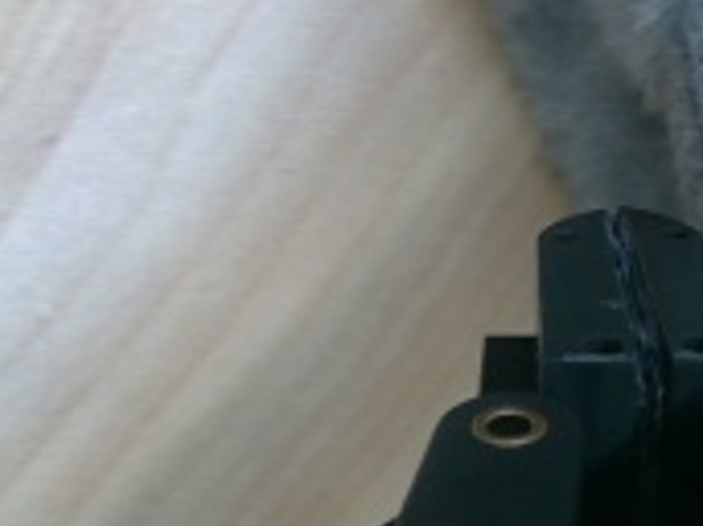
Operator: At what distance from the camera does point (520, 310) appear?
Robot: ~15.6 cm.
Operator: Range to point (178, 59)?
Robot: ~16.6 cm.
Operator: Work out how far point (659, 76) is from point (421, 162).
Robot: ~5.0 cm.
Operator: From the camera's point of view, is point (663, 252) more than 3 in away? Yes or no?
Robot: Yes.
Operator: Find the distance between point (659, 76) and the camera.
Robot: ~12.5 cm.
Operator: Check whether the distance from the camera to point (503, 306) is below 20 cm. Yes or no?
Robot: Yes.
